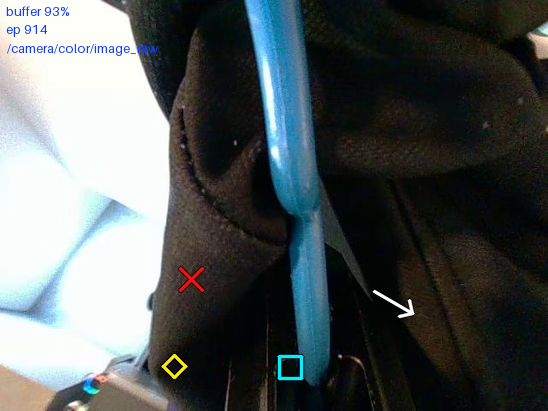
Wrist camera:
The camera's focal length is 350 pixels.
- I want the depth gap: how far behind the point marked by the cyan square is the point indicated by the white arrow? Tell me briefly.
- It's 1 inch farther away.
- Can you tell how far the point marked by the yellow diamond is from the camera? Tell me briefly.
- Somewhere near 3 inches.
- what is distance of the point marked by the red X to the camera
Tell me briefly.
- About 3 inches.
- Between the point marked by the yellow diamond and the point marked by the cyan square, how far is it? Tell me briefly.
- I get 1 inch.
